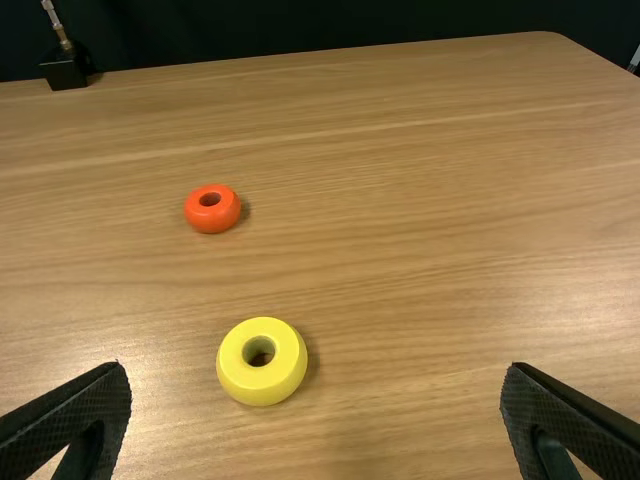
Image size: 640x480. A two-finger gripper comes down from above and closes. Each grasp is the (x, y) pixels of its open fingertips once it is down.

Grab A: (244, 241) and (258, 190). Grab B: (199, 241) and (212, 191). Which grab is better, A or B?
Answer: B

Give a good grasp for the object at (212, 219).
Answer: [[173, 225], [254, 204]]

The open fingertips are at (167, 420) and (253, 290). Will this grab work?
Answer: No

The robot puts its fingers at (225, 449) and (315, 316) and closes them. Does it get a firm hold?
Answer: Yes

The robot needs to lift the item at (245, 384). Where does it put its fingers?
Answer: [[201, 389], [324, 349]]

